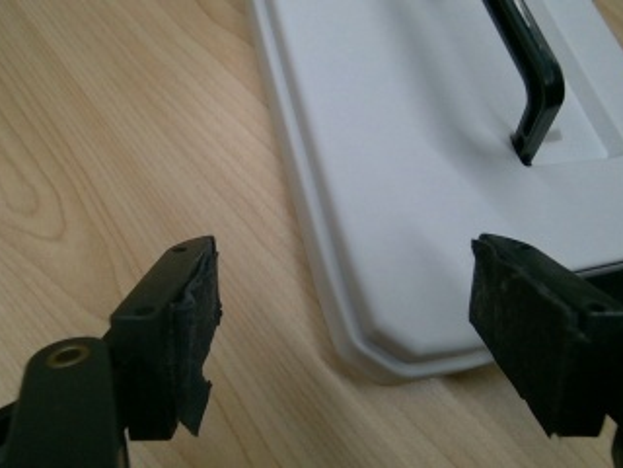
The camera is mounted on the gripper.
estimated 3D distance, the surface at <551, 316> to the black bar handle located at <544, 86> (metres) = 0.098
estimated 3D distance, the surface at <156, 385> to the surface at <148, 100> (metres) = 0.145
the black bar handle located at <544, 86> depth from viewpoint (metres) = 0.137
